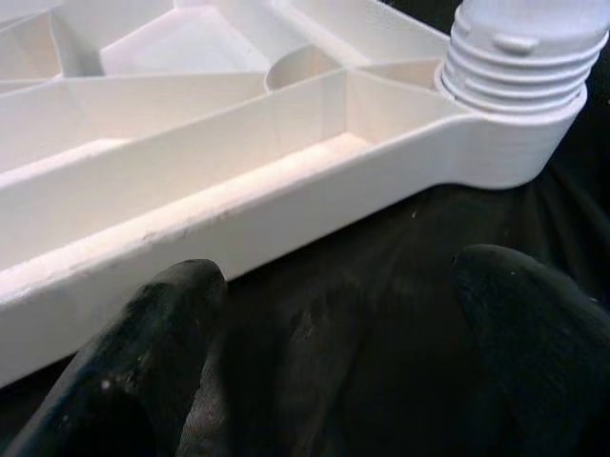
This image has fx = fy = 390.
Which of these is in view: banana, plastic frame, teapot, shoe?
Frame

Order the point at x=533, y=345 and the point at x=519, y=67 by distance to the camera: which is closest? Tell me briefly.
The point at x=533, y=345 sits closer.

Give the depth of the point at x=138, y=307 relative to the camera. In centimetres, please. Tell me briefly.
Roughly 7.0 centimetres from the viewpoint.

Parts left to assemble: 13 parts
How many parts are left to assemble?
There are 13 parts left to assemble.

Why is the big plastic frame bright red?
The big plastic frame is actually white, not red.

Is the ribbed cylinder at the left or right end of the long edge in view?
Right

